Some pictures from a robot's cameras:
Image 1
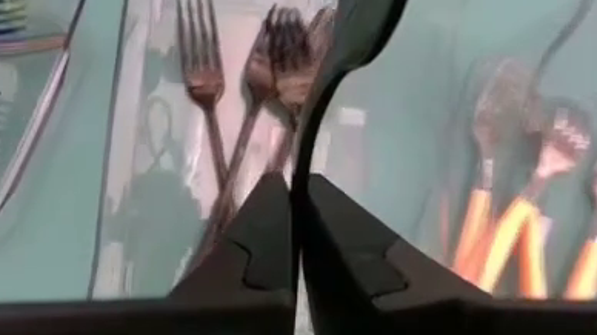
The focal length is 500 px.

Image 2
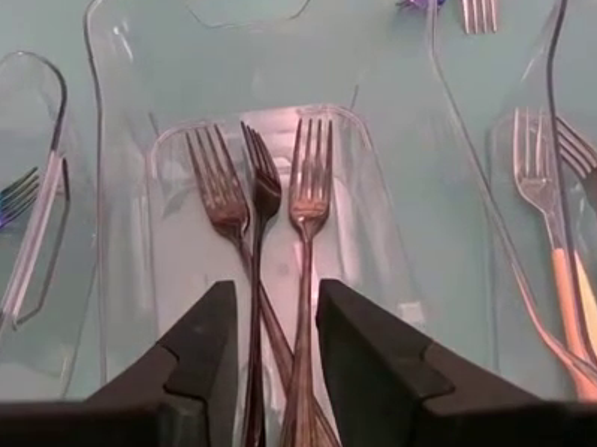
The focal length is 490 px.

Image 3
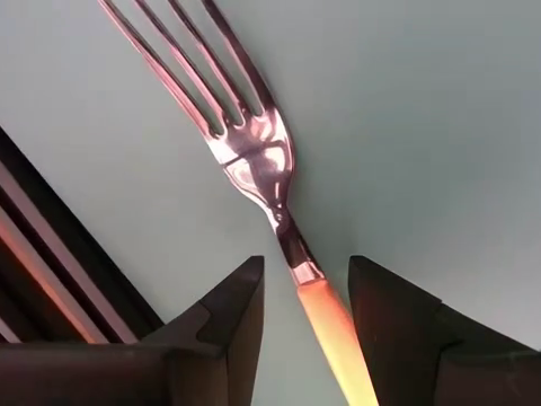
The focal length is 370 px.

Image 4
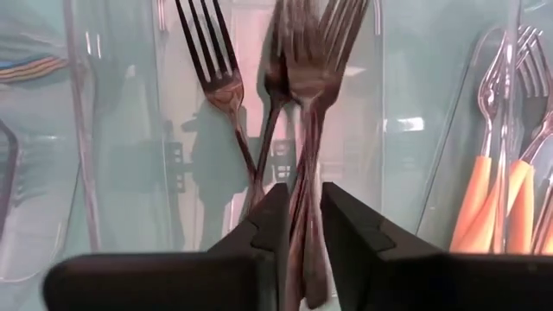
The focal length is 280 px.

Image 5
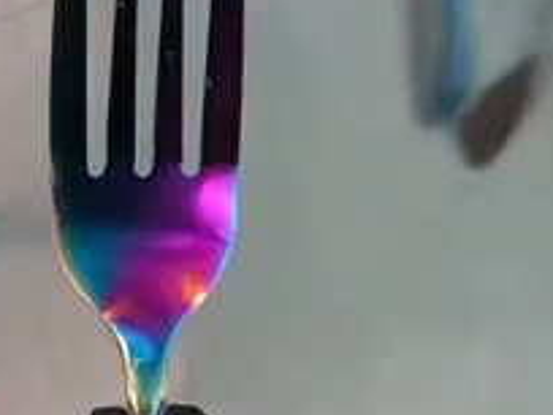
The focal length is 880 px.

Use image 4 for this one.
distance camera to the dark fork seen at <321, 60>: 169 mm
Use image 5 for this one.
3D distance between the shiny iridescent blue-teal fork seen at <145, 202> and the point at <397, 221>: 155 mm
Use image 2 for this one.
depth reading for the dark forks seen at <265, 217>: 294 mm
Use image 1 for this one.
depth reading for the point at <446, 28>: 365 mm
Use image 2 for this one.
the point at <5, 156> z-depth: 304 mm
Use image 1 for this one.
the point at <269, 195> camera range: 96 mm
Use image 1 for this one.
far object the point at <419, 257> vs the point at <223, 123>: The point at <223, 123>
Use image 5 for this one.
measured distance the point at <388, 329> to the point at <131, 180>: 160 mm
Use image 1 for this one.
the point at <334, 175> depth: 334 mm
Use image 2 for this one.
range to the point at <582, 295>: 292 mm
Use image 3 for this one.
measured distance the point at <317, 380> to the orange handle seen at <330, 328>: 32 mm
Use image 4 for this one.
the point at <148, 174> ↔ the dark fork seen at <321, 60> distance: 128 mm
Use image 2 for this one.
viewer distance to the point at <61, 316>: 260 mm
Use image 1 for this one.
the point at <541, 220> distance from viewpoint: 374 mm
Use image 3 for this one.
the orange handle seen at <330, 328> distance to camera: 118 mm
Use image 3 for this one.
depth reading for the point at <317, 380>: 137 mm
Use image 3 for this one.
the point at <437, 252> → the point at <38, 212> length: 128 mm
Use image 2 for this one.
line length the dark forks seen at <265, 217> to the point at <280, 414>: 110 mm
